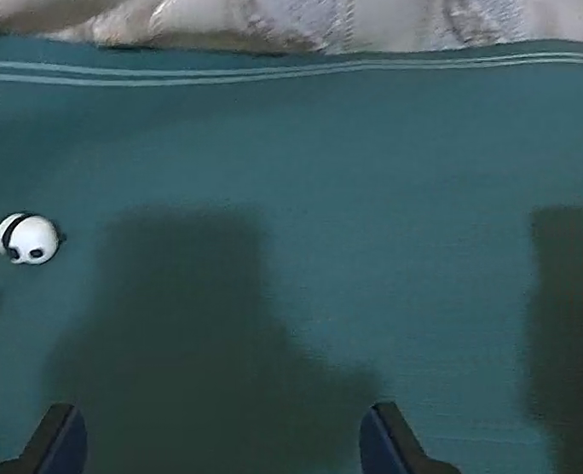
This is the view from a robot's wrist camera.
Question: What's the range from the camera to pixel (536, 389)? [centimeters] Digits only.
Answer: 19.9

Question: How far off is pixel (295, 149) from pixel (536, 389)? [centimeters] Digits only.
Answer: 22.3

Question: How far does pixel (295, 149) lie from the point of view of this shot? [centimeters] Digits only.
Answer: 35.6

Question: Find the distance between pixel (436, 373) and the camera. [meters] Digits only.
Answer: 0.213

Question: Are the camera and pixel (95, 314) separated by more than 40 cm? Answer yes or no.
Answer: no

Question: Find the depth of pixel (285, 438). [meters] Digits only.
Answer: 0.201

